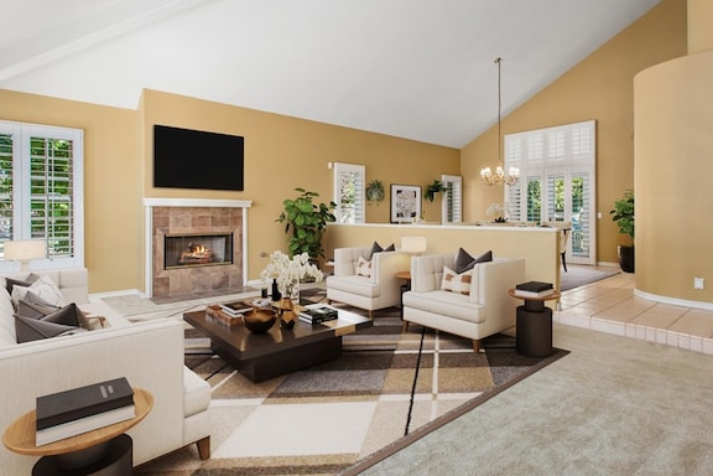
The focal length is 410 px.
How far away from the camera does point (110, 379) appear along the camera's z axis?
1.73 m

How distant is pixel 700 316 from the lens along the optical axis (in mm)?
4408

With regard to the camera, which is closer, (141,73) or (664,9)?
(141,73)

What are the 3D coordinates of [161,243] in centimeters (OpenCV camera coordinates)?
(-301, 8, 649)

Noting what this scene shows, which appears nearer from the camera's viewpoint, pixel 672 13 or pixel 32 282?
pixel 32 282

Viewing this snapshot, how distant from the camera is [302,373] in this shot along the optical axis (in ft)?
10.8

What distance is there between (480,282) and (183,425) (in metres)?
2.65

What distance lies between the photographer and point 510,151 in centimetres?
1011

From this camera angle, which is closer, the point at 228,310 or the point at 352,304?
the point at 228,310

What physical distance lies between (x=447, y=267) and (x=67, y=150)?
573 cm

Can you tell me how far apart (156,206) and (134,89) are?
69.8 inches

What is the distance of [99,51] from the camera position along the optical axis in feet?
18.3

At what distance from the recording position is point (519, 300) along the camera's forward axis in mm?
4282

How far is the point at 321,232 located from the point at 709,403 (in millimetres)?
6164

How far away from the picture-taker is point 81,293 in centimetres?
412

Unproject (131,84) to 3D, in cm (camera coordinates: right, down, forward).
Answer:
(-333, -227, 621)

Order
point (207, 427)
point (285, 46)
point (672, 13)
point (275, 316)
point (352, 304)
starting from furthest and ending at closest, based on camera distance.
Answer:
point (672, 13) → point (285, 46) → point (352, 304) → point (275, 316) → point (207, 427)

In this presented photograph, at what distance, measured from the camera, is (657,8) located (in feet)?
25.8

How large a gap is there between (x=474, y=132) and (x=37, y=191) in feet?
30.0

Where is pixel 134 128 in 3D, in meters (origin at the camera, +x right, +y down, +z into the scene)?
(-3.56, -1.76, 6.72)

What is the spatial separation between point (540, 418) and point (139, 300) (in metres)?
5.77

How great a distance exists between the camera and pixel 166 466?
2114mm

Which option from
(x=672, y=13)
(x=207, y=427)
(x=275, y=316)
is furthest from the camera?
(x=672, y=13)
